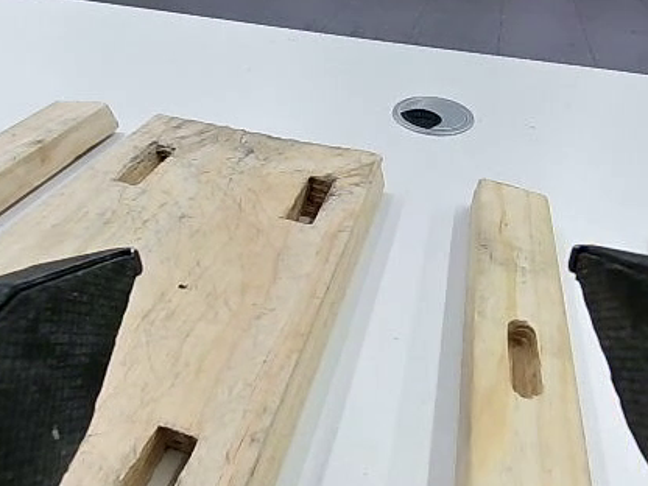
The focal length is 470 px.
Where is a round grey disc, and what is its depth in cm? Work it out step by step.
Pixel: (430, 116)
Opposite edges: (393, 116), (472, 116)
Span in the image = 472 - 393 = 79 px
Actual span ≈ 5.9 cm
Distance = focal length × actual span / span in the image = 470 × 5.9 / 79 = 35.1 cm
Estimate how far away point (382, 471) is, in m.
0.156
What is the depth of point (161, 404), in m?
0.143
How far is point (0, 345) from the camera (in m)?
0.061
